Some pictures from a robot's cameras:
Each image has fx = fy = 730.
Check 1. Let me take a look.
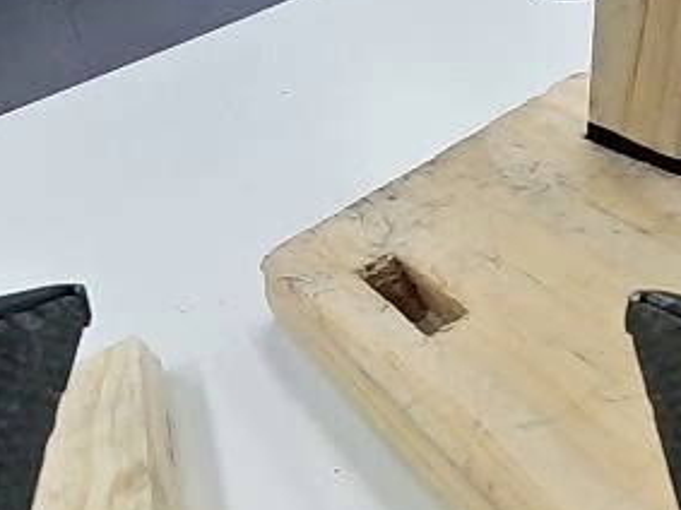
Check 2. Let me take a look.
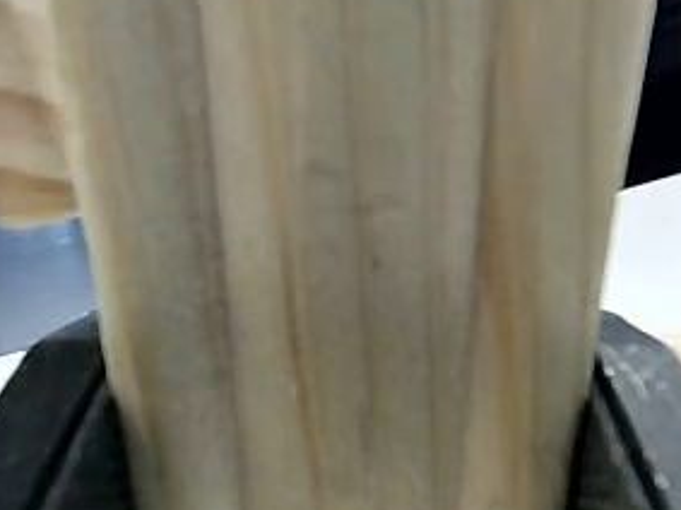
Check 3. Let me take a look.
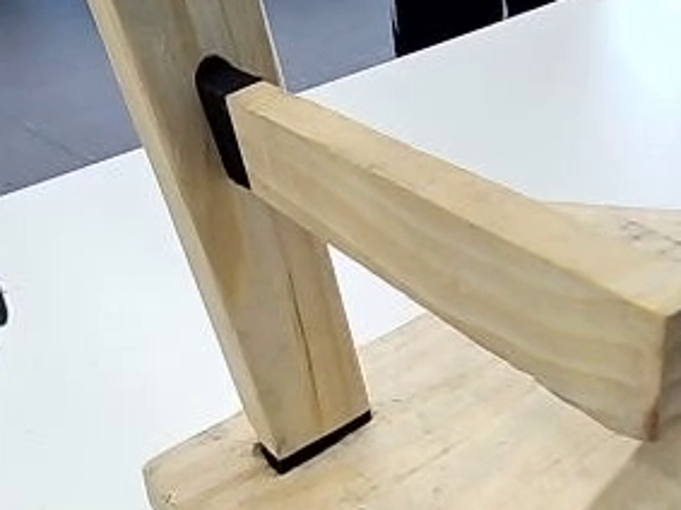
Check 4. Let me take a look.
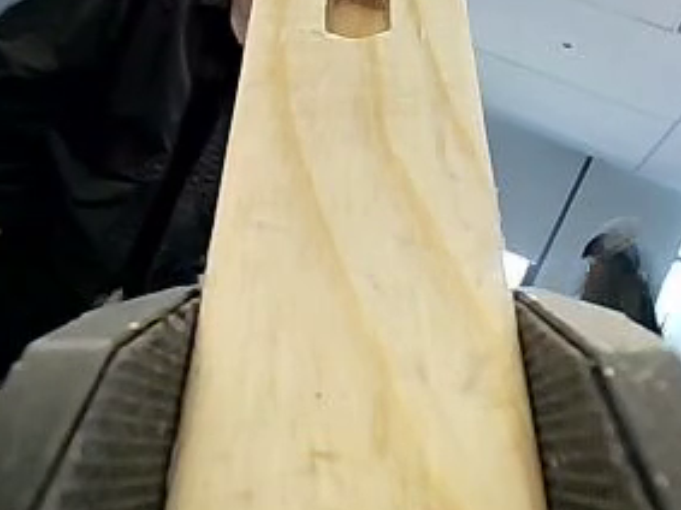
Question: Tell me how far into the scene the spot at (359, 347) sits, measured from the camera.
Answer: The spot at (359, 347) sits about 8.6 centimeters away.

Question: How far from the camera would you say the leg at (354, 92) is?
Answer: The depth is 10.9 centimeters.

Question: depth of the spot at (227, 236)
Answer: 9.7 centimeters from the camera.

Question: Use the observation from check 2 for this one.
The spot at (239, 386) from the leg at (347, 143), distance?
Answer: 2.4 centimeters or so.

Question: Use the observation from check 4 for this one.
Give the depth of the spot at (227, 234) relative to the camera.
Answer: 9.7 centimeters.

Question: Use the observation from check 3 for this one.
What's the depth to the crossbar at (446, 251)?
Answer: It's about 12.4 centimeters away.

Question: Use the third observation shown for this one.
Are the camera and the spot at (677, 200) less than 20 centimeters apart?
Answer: no

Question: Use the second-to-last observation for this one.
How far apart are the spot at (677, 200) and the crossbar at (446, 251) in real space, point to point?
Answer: My estimate is 34.0 centimeters.

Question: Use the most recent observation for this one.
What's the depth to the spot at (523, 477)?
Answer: Approximately 7.5 centimeters.

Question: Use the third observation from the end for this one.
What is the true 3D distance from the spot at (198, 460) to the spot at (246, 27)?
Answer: Roughly 3.9 centimeters.

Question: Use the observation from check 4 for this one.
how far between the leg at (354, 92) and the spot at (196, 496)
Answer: The distance is about 6.2 centimeters.

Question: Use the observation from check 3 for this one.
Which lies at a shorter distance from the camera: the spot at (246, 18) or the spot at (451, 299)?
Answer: The spot at (451, 299) is closer to the camera.

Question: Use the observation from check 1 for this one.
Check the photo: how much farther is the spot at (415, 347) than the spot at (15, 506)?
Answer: Close to 10.1 centimeters.

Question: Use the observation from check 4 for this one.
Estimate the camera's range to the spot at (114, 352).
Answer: 7.3 centimeters.

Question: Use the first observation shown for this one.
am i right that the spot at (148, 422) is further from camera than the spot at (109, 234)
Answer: no

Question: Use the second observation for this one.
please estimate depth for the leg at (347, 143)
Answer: 5.9 centimeters, roughly.

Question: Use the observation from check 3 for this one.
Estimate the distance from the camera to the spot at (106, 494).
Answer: I'd estimate 26.6 centimeters.

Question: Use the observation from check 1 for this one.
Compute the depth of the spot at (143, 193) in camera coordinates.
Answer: The spot at (143, 193) sits about 33.4 centimeters away.

